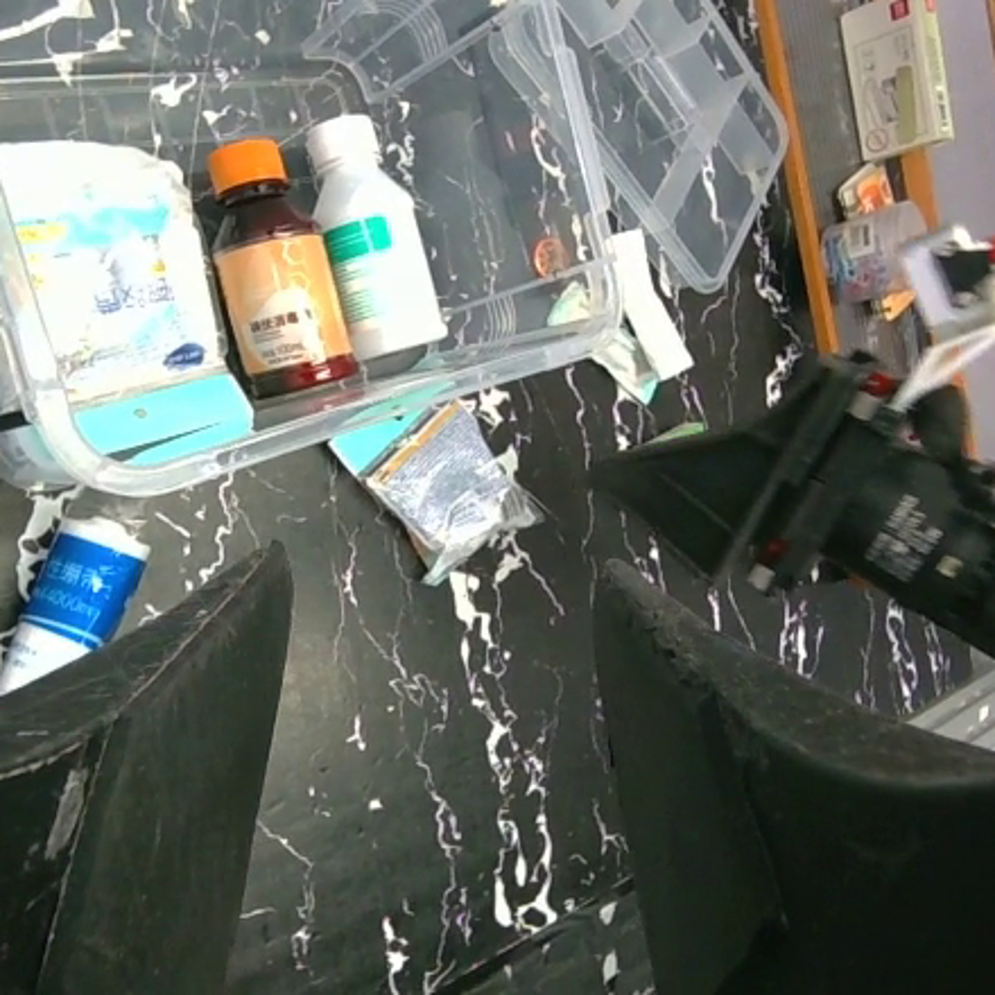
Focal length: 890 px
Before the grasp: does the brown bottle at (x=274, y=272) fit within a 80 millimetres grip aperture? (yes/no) yes
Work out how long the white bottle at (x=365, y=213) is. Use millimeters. around 100 millimetres
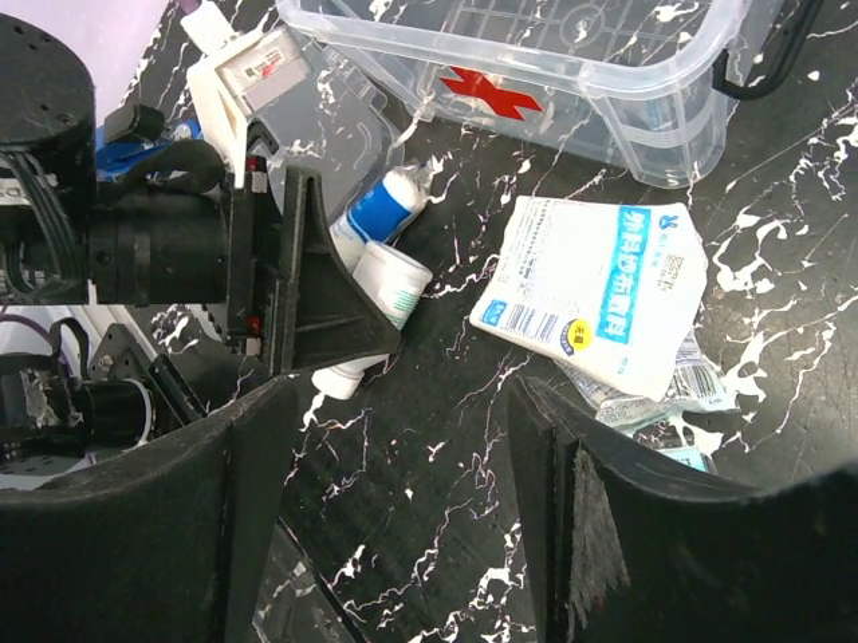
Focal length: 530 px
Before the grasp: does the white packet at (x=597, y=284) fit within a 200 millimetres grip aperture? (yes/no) yes
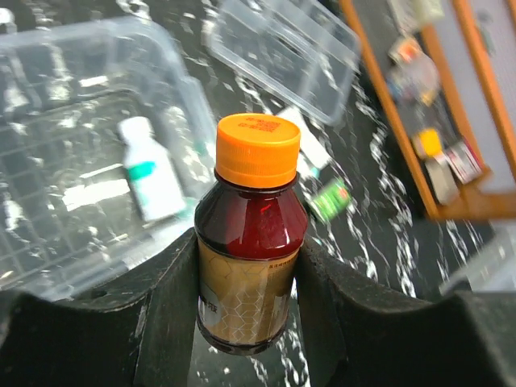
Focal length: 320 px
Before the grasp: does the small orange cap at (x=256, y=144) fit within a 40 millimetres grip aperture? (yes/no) yes
